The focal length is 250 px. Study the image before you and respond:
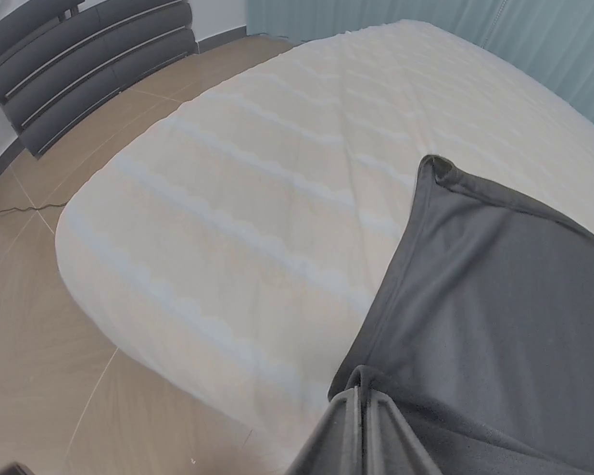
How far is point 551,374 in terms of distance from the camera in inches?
5.02

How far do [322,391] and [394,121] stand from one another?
0.347 metres

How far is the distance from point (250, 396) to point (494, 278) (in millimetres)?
234

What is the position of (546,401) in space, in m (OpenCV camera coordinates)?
(0.207, 0.140, 0.115)

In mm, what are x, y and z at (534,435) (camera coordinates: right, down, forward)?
(182, 160, 101)

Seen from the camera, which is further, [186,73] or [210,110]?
[186,73]

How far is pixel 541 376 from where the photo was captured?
0.129 metres

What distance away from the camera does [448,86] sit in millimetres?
432

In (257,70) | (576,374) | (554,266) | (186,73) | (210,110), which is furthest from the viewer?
(186,73)

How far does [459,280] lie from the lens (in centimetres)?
18.1

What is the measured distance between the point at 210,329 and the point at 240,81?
35.3cm

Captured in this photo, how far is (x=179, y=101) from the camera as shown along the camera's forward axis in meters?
1.221

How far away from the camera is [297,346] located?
6.55 inches

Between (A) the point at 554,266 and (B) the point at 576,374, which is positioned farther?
(A) the point at 554,266

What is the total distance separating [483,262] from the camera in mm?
193

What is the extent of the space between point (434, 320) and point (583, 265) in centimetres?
28.0

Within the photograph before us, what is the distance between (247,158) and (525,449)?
1.198 feet

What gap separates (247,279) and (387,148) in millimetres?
226

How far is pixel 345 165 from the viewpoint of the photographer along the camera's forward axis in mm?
264

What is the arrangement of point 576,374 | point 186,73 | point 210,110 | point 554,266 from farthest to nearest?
point 186,73 > point 210,110 > point 554,266 > point 576,374

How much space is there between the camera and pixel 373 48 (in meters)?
0.506

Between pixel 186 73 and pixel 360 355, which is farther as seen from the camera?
pixel 186 73

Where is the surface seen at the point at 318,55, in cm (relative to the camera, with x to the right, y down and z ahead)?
(2.3, -35.7, 43.8)
